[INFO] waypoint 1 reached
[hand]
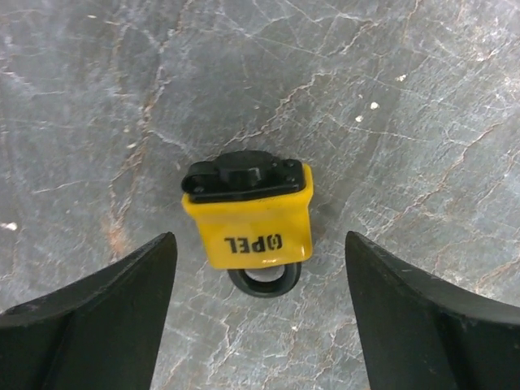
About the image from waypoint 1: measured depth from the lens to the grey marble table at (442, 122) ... 13.5 centimeters.
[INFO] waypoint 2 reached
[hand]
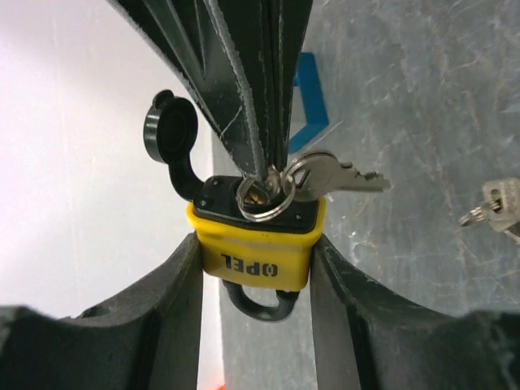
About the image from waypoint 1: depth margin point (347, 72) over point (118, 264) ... 2.4 centimeters.
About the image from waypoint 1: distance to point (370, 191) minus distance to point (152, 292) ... 3.2 centimeters.
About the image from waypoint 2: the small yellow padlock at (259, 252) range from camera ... 12.6 centimeters.
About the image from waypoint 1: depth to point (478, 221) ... 15.0 centimeters.
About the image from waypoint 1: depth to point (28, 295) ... 20.1 centimeters.
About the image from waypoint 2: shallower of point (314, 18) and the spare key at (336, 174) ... The spare key at (336, 174).
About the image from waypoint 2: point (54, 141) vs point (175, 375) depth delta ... 47.4 centimeters.
